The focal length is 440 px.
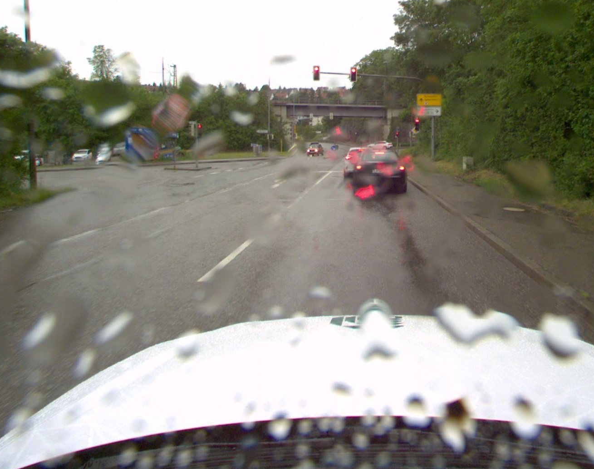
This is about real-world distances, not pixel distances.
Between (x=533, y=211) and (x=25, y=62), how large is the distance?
14.6 m

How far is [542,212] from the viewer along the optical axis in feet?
28.7

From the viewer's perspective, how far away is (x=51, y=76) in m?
14.1

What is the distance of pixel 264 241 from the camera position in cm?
720

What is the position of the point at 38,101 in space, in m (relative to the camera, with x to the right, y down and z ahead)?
(-7.73, -4.06, 14.12)

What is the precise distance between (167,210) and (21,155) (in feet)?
26.3

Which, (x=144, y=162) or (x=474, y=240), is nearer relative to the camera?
(x=474, y=240)

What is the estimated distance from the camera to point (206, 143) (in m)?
68.7

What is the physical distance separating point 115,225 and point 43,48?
28.4 feet

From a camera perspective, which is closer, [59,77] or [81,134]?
[59,77]

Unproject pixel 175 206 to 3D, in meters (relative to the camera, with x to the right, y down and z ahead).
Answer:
(-2.87, -0.74, 11.36)

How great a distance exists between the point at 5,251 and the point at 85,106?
2605 inches

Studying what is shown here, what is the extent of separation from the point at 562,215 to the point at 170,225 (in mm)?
7678

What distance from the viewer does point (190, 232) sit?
8.09 m

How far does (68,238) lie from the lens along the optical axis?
785 centimetres

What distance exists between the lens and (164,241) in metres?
7.48

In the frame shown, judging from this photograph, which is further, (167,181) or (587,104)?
(167,181)

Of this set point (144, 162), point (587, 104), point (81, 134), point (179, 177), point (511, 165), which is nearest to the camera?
point (587, 104)

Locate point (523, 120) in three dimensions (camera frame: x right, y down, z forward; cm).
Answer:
(714, -345, 1262)

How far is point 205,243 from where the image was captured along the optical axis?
7203 mm

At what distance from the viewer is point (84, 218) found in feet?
33.5

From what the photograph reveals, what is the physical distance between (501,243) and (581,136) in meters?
5.49

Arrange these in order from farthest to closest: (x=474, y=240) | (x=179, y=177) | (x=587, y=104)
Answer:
(x=179, y=177), (x=587, y=104), (x=474, y=240)
